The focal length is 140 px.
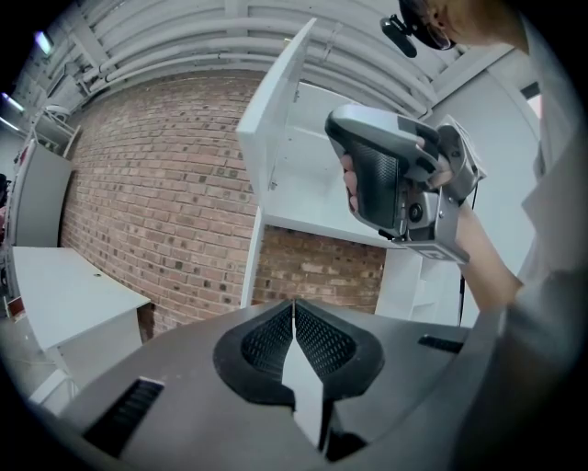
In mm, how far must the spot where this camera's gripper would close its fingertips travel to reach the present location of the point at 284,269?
595

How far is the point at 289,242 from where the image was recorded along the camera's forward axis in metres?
0.70

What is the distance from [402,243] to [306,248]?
1.942 ft

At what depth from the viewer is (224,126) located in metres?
0.67

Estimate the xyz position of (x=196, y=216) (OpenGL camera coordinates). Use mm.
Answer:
(-493, 82, -625)

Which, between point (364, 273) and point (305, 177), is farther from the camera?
point (364, 273)

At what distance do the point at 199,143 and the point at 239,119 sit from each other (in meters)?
0.29

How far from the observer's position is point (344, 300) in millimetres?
742

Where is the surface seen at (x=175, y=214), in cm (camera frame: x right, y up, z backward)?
(-62.1, 9.4, -60.2)

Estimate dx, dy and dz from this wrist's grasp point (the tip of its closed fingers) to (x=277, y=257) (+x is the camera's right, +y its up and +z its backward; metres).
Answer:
(-0.081, -0.070, -0.575)

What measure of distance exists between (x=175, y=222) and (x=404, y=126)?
34.71 inches

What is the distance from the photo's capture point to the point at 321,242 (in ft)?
2.40

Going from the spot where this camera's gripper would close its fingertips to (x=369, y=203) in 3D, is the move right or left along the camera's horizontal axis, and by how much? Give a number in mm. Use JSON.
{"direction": "right", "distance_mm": 70}

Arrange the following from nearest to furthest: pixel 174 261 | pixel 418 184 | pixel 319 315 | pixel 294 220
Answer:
1. pixel 319 315
2. pixel 418 184
3. pixel 294 220
4. pixel 174 261

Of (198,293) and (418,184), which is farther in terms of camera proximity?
(198,293)

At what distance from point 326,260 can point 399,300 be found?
429 millimetres

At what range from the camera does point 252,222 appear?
679 millimetres

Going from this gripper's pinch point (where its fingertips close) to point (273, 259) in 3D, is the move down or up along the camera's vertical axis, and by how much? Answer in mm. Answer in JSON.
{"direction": "down", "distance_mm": 83}

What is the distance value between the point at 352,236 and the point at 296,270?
1.088 feet

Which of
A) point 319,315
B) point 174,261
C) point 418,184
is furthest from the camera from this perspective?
point 174,261

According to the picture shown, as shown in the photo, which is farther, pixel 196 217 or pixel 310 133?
pixel 196 217

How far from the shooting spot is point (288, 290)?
0.69 metres

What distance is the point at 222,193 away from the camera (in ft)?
2.16

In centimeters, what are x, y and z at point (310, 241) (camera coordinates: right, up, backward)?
(9.7, -4.7, -72.1)

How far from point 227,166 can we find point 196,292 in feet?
2.26

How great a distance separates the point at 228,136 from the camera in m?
0.68

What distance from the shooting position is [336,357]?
0.198 feet
